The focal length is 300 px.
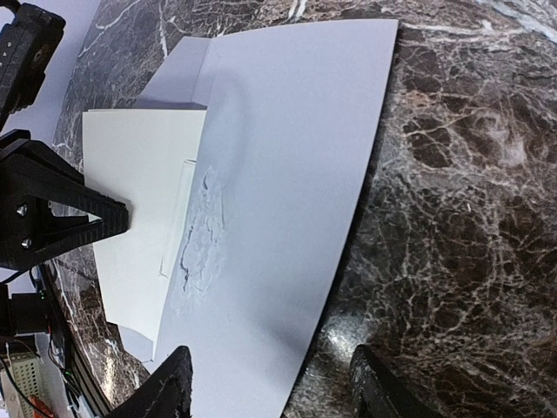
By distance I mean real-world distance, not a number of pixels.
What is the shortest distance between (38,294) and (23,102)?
0.37 m

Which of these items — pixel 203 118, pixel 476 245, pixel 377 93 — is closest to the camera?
pixel 476 245

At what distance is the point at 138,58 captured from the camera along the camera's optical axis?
221 millimetres

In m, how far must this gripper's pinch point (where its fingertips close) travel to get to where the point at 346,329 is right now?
0.03

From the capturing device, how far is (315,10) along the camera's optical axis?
0.12 metres

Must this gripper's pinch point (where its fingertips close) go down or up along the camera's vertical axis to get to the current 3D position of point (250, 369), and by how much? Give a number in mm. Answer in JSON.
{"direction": "down", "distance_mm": 20}

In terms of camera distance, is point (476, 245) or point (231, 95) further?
point (231, 95)

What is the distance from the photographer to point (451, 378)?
0.244ft

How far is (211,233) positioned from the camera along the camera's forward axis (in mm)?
139

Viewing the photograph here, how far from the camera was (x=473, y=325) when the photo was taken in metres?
0.07

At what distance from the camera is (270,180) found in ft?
0.40

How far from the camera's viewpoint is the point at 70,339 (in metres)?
0.30

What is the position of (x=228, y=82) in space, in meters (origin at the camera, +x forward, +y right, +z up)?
(0.142, -0.021, 0.065)

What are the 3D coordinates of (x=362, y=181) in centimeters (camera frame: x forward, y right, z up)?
(9.9, 3.2, 1.0)

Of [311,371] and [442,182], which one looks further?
[311,371]

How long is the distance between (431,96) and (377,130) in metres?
0.02

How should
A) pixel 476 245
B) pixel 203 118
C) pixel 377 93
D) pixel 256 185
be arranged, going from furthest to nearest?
1. pixel 203 118
2. pixel 256 185
3. pixel 377 93
4. pixel 476 245

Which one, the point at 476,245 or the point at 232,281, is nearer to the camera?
the point at 476,245

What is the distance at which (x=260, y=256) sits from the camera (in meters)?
0.12

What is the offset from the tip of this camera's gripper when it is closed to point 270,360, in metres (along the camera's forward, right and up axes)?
(0.022, 0.000, -0.012)

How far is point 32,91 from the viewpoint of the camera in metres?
0.12

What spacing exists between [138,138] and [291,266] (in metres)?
0.11

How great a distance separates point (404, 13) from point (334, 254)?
9.7 centimetres

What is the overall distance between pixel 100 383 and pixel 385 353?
0.29 metres

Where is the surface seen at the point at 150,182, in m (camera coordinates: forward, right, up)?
(0.155, -0.066, 0.015)

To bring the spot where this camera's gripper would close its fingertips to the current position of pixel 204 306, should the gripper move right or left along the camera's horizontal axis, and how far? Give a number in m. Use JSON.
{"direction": "left", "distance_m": 0.033}

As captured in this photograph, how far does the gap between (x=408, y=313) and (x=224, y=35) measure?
0.546 ft
